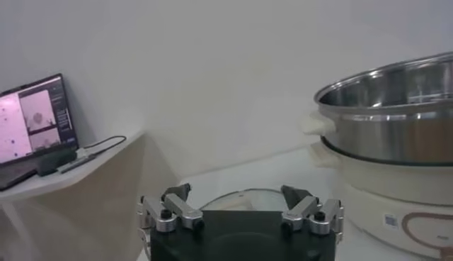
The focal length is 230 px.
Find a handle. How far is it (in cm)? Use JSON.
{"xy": [316, 125], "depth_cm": 35.2}
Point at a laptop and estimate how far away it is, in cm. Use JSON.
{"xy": [37, 128], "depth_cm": 75.8}
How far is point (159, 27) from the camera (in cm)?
68.8
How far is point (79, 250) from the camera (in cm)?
96.2
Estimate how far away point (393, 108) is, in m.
0.253
